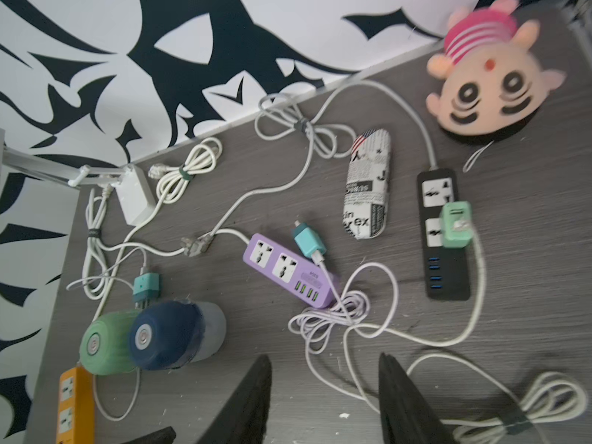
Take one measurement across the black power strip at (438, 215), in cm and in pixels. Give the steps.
Actual size ≈ 15.6 cm
Opposite edges: (433, 170), (449, 299)
Apparent size = √((449 - 433)² + (299 - 170)²) = 130 px
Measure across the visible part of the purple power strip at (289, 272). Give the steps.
Actual size ≈ 5.1 cm
Opposite edges: (281, 286), (300, 256)
Apparent size = √((300 - 281)² + (286 - 256)²) = 36 px
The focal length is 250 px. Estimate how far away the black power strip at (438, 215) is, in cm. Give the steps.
Depth = focal length × actual size / apparent size = 250 × 15.6 / 130 = 30.0 cm
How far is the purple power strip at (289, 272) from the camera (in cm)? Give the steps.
Depth = focal length × actual size / apparent size = 250 × 5.1 / 36 = 35.4 cm
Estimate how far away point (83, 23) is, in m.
0.385
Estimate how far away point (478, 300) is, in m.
0.301
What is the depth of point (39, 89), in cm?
47.1
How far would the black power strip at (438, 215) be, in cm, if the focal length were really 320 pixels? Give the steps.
Depth = focal length × actual size / apparent size = 320 × 15.6 / 130 = 38.4 cm
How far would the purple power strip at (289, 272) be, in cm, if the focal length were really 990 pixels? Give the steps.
Depth = focal length × actual size / apparent size = 990 × 5.1 / 36 = 140.2 cm
